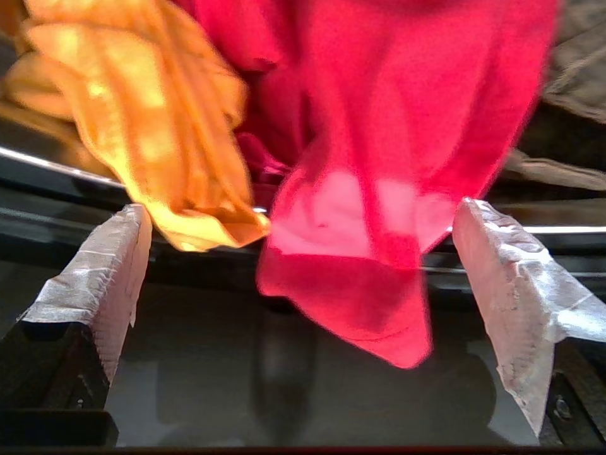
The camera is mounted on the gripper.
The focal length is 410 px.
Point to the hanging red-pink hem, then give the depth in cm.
x=356, y=266, 13.3 cm
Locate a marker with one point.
no marker in view
